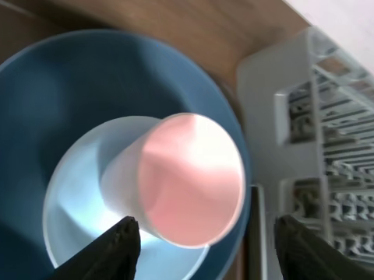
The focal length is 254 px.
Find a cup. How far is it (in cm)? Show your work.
Location: (189, 183)
Opposite edges: (148, 231), (218, 124)
Size in pixels = √((218 − 148)² + (231 − 124)²) = 128 px
Actual size ≈ 7.4 cm
Distance from the camera = focal length × actual size / size in pixels = 254 × 7.4 / 128 = 14.7 cm
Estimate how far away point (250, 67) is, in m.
0.317
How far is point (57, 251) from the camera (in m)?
0.158
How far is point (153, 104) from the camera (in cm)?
22.7
